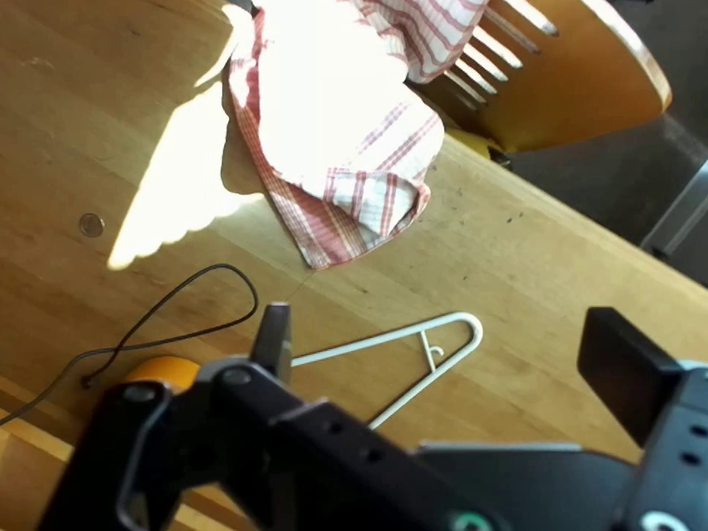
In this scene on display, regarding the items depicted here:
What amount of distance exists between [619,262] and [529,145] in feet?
0.788

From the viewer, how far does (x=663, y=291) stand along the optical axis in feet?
1.728

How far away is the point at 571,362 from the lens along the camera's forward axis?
1.805 ft

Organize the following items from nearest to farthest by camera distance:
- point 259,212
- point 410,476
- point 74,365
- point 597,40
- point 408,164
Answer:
1. point 410,476
2. point 597,40
3. point 408,164
4. point 259,212
5. point 74,365

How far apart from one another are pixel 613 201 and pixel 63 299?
1134 millimetres

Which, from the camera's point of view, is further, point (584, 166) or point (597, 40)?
point (584, 166)

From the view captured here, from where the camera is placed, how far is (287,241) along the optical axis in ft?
1.766

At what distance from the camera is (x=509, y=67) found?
55.3 cm

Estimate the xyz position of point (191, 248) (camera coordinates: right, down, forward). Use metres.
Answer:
(-0.167, -0.017, 0.547)

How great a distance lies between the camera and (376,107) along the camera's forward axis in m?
0.485

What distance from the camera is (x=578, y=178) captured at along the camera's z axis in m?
1.231

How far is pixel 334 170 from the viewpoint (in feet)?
1.609

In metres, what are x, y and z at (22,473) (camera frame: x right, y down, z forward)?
(-0.271, 0.170, 0.430)

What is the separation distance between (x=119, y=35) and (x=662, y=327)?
1.916ft

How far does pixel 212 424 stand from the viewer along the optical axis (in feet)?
0.363

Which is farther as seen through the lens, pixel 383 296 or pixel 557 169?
pixel 557 169

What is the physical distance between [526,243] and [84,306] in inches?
18.15

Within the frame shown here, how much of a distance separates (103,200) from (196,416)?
0.492m

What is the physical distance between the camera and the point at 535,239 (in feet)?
1.709

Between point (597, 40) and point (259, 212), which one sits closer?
point (597, 40)

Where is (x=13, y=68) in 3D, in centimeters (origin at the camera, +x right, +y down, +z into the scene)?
(-32.7, -18.9, 50.7)

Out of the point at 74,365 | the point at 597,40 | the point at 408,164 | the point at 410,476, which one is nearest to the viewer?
the point at 410,476

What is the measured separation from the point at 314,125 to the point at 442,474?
439mm
